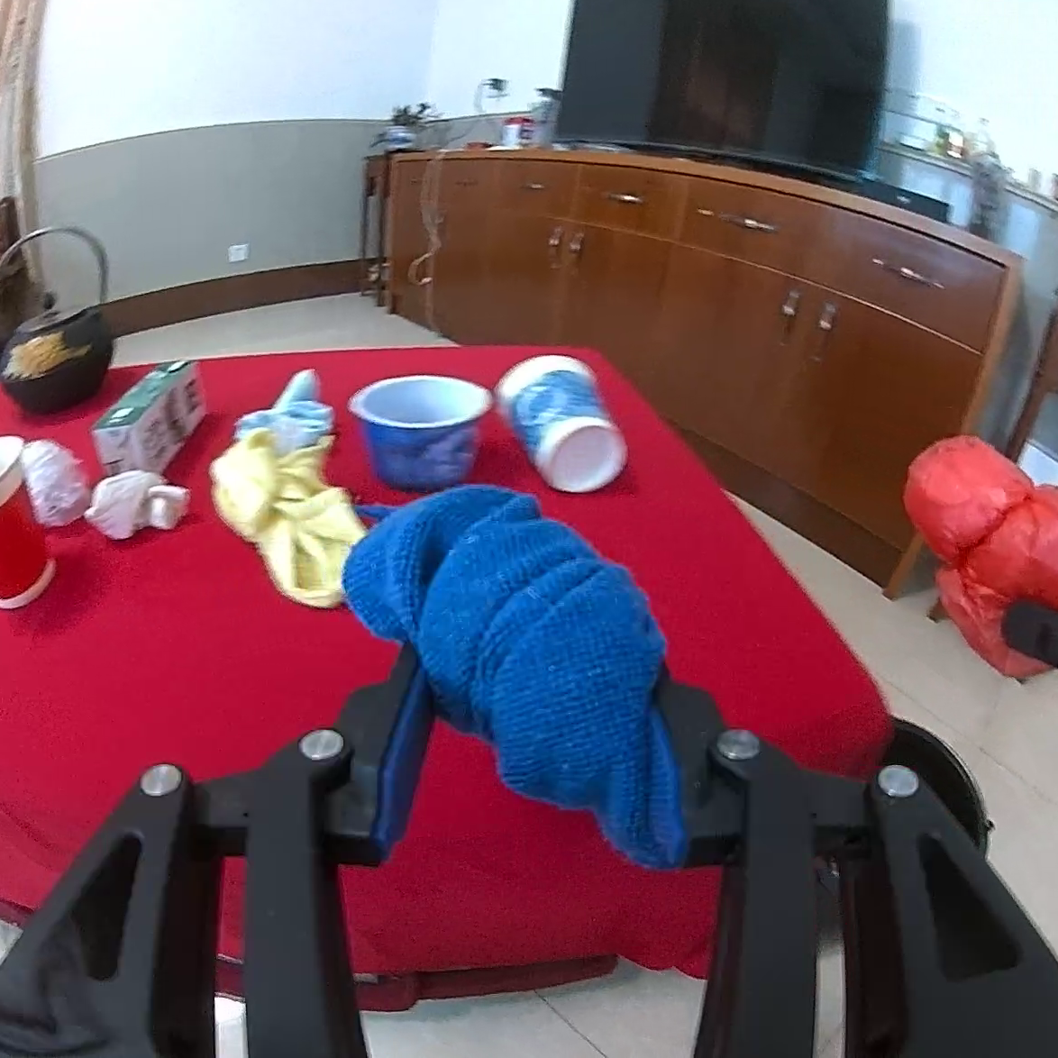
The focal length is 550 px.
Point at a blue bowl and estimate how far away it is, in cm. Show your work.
Location: (420, 436)
Edges: (362, 434), (478, 434)
Apparent size = 478 - 362 = 116 px
Actual size ≈ 7.3 cm
Depth = focal length × actual size / apparent size = 550 × 7.3 / 116 = 34.6 cm
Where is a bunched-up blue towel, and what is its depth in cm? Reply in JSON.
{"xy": [515, 607], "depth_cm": 9.6}
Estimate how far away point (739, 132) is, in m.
1.193
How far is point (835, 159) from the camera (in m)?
1.020
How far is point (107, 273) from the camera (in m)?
1.861
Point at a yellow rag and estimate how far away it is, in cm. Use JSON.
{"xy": [281, 507], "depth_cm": 26.0}
